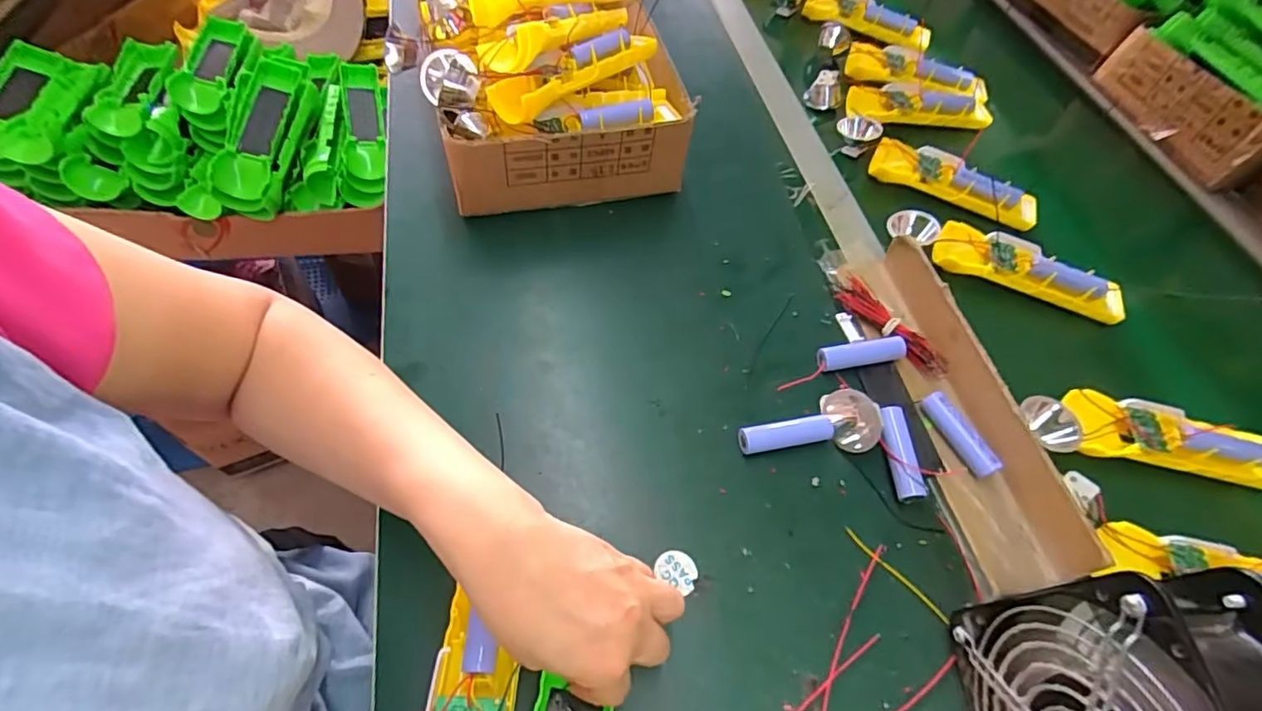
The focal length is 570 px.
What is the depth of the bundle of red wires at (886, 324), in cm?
46.3
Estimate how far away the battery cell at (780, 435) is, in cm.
40.6
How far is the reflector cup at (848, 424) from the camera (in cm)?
40.8
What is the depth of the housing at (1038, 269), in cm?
51.5
